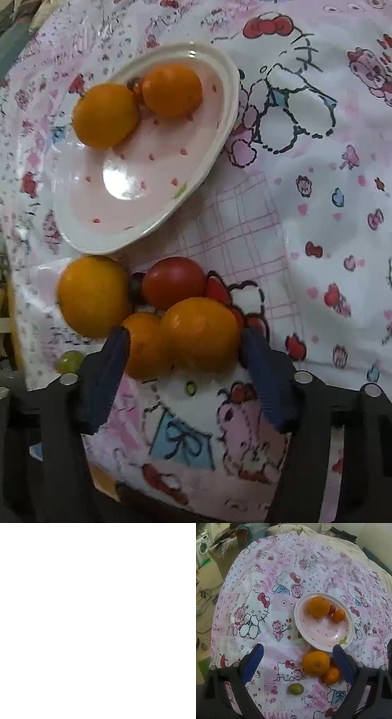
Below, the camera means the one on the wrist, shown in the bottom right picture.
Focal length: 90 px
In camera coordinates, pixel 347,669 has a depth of 6.6 cm.
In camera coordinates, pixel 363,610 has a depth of 31.8 cm.
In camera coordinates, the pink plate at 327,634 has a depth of 25.6 cm.
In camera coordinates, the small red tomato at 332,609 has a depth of 27.3 cm.
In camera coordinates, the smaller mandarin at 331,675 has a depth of 17.7 cm.
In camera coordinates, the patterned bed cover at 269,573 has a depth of 30.5 cm.
